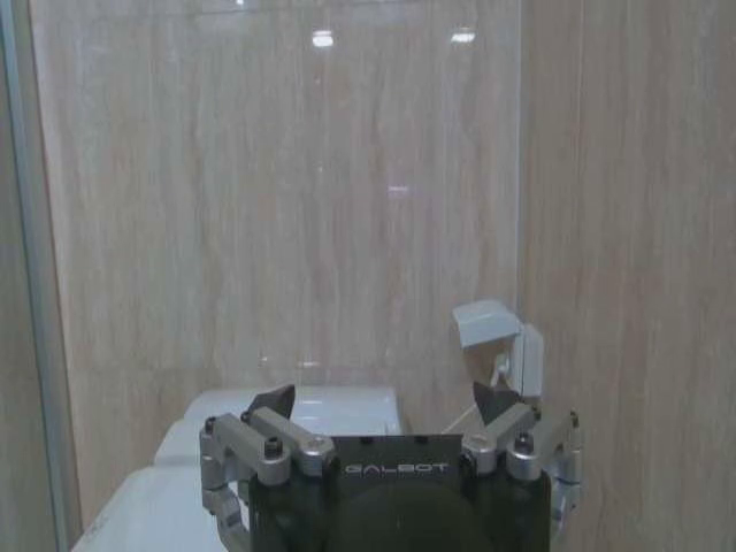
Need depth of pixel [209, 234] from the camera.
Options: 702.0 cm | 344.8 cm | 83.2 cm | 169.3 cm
83.2 cm
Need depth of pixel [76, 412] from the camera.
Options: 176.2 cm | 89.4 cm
89.4 cm
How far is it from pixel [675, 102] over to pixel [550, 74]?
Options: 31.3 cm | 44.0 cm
31.3 cm
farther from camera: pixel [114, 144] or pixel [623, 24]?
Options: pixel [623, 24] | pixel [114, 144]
pixel [114, 144]
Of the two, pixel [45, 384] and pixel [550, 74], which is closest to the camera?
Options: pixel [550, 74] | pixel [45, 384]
pixel [550, 74]
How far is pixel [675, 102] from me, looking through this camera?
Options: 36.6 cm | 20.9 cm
36.6 cm
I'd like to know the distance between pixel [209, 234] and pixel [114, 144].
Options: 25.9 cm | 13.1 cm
25.9 cm
